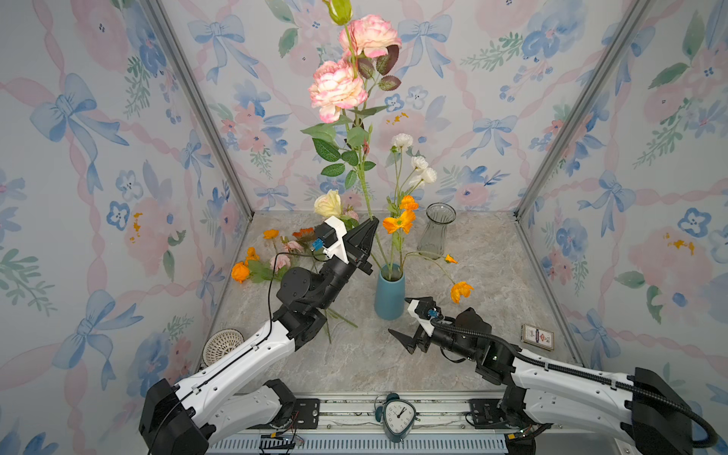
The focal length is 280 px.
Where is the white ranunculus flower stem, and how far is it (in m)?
(419, 173), 0.769 m
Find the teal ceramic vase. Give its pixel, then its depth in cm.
(391, 283), 77.4 cm
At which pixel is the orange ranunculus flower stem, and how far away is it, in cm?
(241, 270), 99.6 cm
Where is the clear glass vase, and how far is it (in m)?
(431, 243), 1.114 m
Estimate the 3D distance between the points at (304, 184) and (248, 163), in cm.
21.7
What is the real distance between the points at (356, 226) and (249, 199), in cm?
83.9
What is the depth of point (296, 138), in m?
1.008
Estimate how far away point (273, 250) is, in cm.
110.8
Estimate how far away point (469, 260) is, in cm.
108.7
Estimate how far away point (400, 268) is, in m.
0.789
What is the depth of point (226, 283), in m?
1.072
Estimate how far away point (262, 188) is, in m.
1.173
